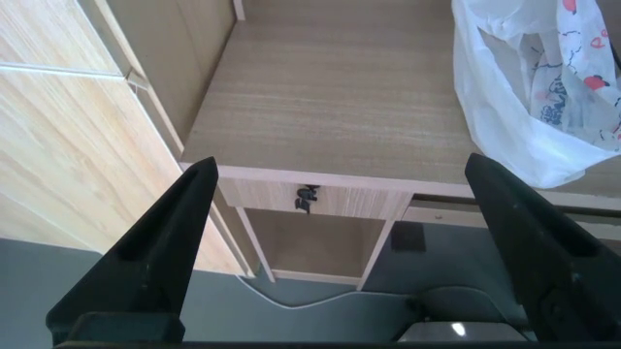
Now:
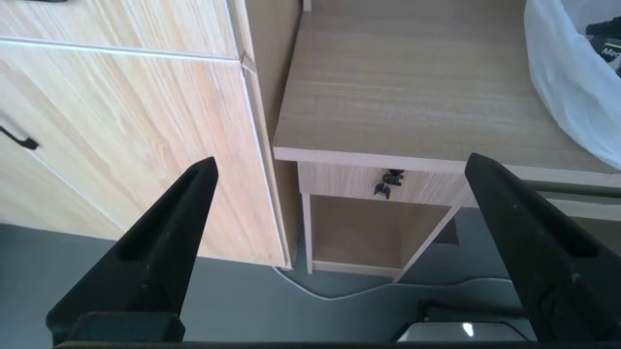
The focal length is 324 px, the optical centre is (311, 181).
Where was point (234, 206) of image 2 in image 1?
hidden
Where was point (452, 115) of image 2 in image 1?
[369, 129]
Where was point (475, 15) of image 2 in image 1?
[414, 23]
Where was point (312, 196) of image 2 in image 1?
[246, 209]
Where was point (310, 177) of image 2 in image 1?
[233, 192]
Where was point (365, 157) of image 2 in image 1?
[271, 173]
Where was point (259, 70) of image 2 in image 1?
[156, 84]
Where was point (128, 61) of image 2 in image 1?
[17, 77]
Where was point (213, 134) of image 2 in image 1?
[127, 148]
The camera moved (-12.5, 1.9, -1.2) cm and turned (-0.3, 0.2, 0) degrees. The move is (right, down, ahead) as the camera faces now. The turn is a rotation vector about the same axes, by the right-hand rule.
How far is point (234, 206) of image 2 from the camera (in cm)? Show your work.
In image 1: hidden, so can't triangulate
Depth by eye ≈ 67.2 cm
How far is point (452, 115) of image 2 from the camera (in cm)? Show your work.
In image 1: (369, 129)
Lens distortion: small
Without the rotation = (369, 129) rotated by (0.3, -0.2, 0) degrees = (368, 127)
Disparity in x = 368 − 452 = -84 px
Pixels from centre = 368 − 311 = 57 px
Depth = (focal length × move right − pixels from centre × move ahead) / disparity = (324 × (-12.5) − 57 × (-1.2)) / (-84) = (-4050 − (-68.4)) / (-84) = -3981.6 / (-84) = 47.4 cm
